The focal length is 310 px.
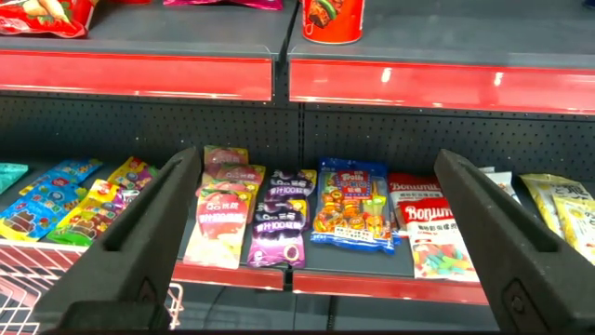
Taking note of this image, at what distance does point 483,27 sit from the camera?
0.340 m

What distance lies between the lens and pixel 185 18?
38.0 centimetres

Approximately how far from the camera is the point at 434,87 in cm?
27.7

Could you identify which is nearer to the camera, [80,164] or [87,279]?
[87,279]

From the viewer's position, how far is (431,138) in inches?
27.50

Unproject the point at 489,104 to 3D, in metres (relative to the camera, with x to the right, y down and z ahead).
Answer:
(0.178, -0.066, 0.280)

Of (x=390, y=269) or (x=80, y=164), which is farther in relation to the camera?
(x=80, y=164)

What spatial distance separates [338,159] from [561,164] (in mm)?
540

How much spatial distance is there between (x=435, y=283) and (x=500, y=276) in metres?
0.533

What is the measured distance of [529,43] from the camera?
31.2cm

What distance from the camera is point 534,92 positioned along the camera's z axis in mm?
272

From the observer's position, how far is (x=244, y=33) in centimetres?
32.8

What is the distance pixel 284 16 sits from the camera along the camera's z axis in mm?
384

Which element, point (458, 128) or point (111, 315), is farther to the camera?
point (458, 128)

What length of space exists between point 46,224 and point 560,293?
861mm

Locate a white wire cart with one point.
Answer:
(19, 288)

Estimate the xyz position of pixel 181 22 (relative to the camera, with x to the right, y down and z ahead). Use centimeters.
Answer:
(-14.4, -18.5, 36.3)

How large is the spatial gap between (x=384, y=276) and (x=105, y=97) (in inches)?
28.60
